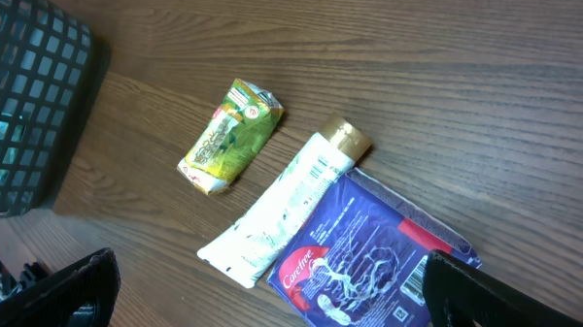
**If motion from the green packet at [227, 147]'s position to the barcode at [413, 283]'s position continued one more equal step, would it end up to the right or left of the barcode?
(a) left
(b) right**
(b)

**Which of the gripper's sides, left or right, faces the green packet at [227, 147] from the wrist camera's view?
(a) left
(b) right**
(a)

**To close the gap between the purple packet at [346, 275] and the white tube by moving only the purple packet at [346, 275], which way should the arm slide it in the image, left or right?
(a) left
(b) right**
(a)

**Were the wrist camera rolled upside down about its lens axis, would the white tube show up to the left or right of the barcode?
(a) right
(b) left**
(a)

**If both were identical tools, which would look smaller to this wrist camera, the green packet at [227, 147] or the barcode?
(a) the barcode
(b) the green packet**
(b)

